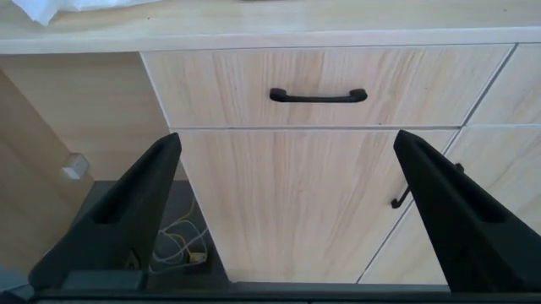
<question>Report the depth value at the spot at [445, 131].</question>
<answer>Around 18.3 inches</answer>
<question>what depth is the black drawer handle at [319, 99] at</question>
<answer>Around 15.1 inches</answer>
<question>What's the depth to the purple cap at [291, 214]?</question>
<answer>Not in view</answer>
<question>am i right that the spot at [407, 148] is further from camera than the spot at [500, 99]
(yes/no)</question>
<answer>No</answer>
